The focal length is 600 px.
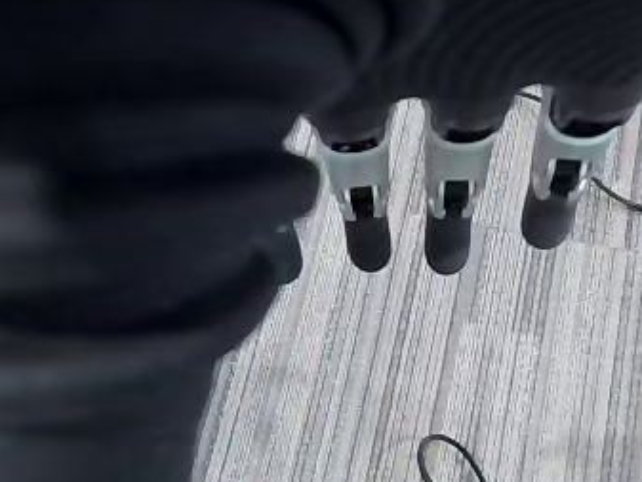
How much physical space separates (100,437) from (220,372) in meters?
0.52

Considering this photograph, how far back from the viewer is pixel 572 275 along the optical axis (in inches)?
23.71

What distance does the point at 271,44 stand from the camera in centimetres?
6.6

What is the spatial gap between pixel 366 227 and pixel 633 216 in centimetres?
53.2

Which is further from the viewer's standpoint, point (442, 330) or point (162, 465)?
point (442, 330)

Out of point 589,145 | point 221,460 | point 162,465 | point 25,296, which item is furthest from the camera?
point 221,460

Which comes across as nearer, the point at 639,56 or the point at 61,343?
the point at 61,343

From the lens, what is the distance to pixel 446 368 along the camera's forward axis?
575mm

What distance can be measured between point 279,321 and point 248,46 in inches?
21.46

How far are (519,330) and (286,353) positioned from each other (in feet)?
0.77

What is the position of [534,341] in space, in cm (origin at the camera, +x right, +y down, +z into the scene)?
(21.4, 10.0, 57.9)

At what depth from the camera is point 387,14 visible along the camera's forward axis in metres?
0.08

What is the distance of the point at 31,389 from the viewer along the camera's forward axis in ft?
0.20

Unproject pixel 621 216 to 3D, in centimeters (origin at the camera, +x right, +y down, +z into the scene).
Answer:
(31.8, -2.6, 62.1)

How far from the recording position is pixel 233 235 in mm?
64

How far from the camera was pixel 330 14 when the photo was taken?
0.231 feet

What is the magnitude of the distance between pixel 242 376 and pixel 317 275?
126mm

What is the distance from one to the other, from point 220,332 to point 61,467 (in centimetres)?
2.4

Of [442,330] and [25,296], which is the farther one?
[442,330]

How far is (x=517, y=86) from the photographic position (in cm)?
10.5

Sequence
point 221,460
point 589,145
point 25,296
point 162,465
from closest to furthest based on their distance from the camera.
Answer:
point 25,296 → point 162,465 → point 589,145 → point 221,460

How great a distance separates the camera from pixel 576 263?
1.990ft

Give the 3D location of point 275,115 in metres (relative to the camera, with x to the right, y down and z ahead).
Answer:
(-0.005, -0.013, 0.067)
